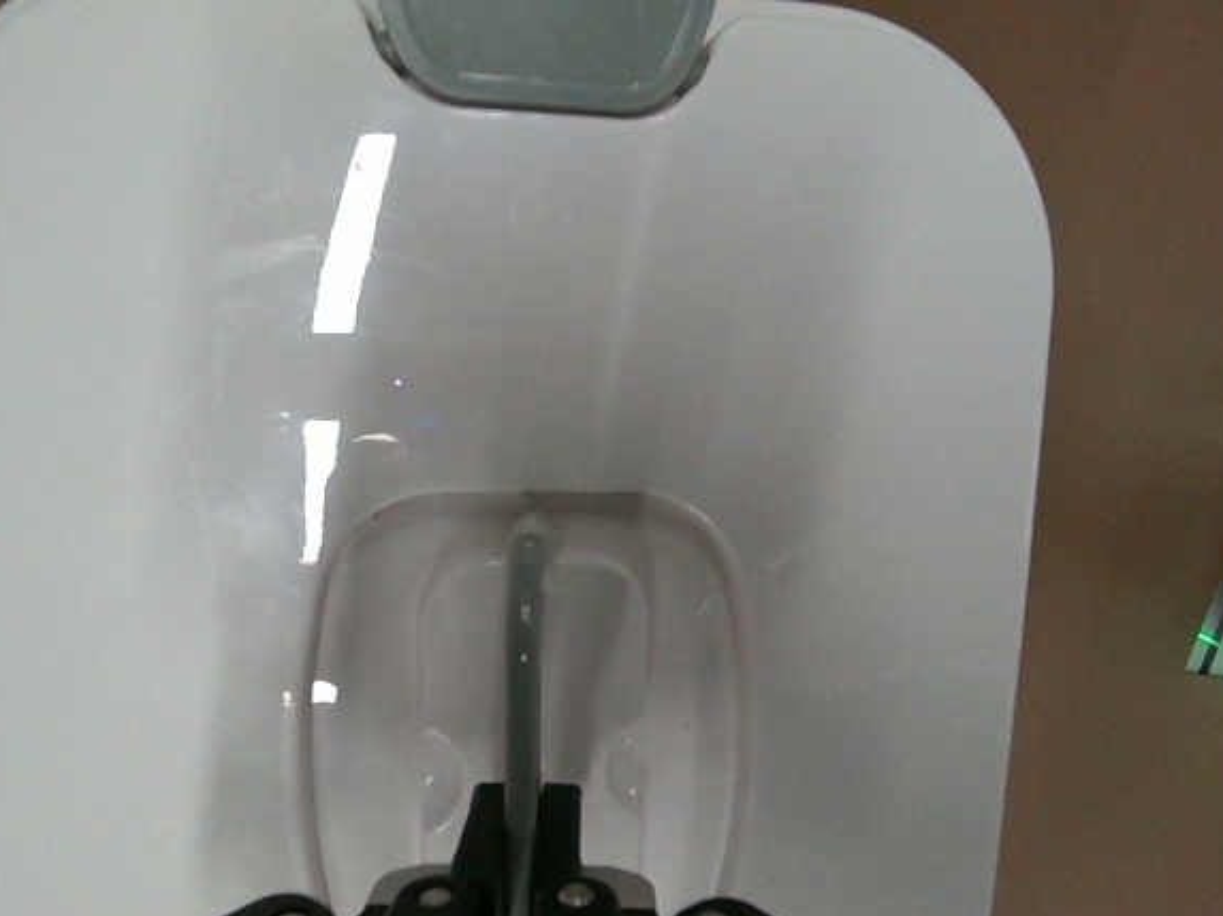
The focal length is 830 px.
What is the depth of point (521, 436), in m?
0.203
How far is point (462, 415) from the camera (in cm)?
19.9
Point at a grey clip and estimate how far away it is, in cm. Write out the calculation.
Pixel: (541, 45)
Opposite edges: (385, 58), (699, 58)
Apparent span = 699 - 385 = 314 px
Real span ≈ 7.0 cm
Distance from the camera = focal length · real span / apparent span = 830 · 7.0 / 314 = 18.5 cm
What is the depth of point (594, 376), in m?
0.201
